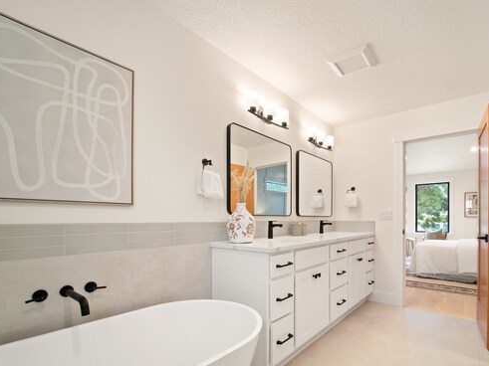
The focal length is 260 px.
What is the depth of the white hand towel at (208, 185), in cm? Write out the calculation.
Edges: (208, 169), (209, 198)
Physical span ~ 21.1 cm
Span in pixels = sqrt((209 - 208)**2 + (198 - 169)**2) = 29 px
Distance = focal length * physical span / span in pixels = 260 * 21.1 / 29 = 189.2 cm
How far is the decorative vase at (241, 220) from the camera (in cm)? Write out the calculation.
Edges: (241, 202), (241, 243)
Physical span ~ 30.3 cm
Span in pixels = 243 - 202 = 41 px
Distance = focal length * physical span / span in pixels = 260 * 30.3 / 41 = 192.1 cm
